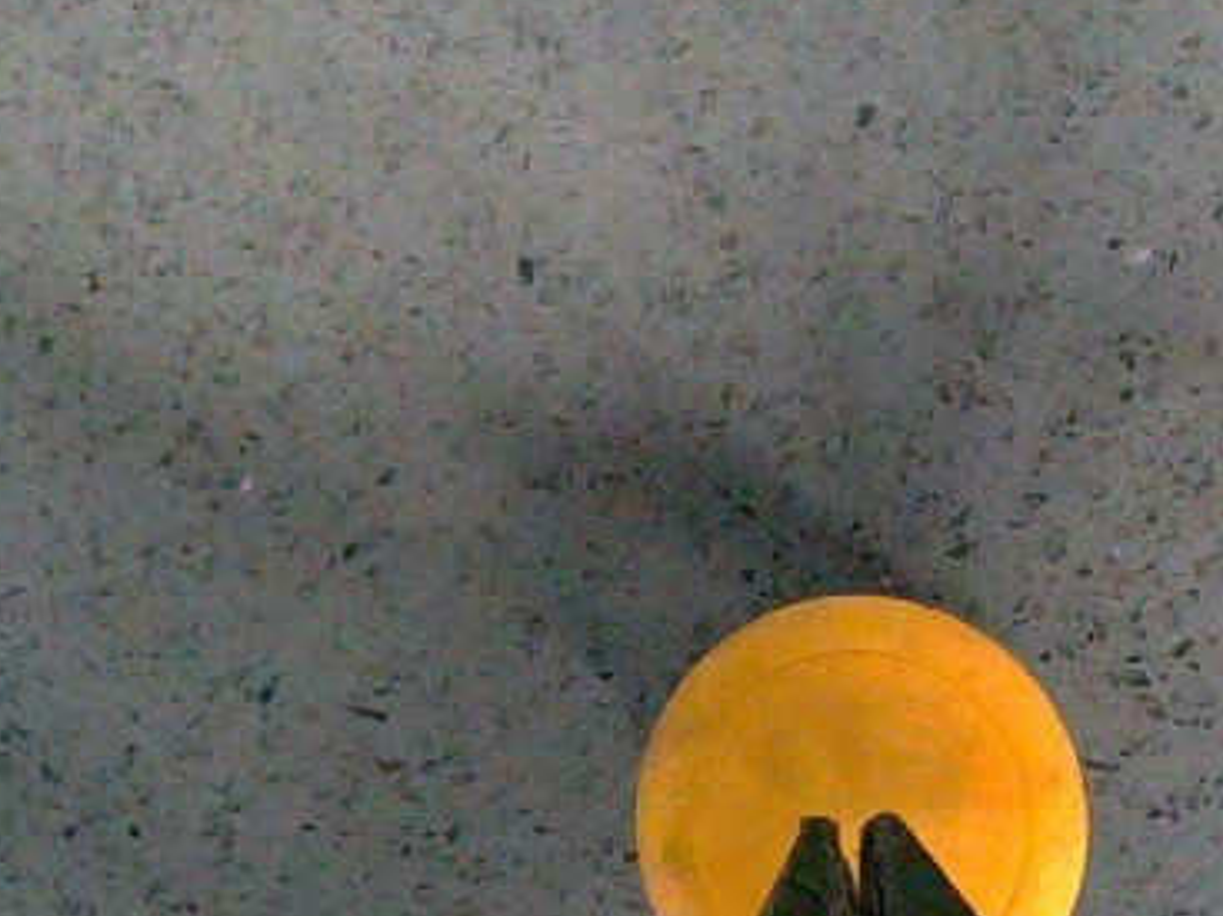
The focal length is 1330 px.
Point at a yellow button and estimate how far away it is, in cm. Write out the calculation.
Position in the image: (864, 724)
Edges: (636, 798), (1085, 775)
Size in pixels = √((1085 − 636)² + (798 − 775)²) = 450 px
True size ≈ 3.8 cm
Distance = focal length × true size ÷ size in pixels = 1330 × 3.8 ÷ 450 = 11.2 cm
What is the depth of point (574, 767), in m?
0.187
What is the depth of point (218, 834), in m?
0.191
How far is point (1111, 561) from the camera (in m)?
0.183
